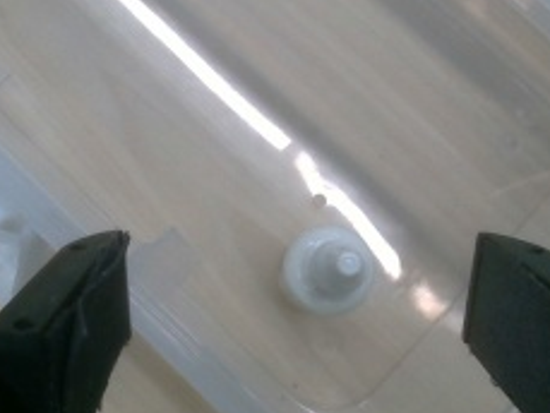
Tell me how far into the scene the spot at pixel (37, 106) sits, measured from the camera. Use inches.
That's 9.1 in.
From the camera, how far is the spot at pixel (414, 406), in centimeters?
I'd say 22.2 cm.
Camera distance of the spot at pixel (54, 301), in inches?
I'd say 2.8 in.
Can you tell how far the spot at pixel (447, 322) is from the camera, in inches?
About 9.0 in from the camera.
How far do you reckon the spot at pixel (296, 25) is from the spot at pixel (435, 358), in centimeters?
Just about 16.3 cm.
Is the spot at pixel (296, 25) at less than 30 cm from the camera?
yes
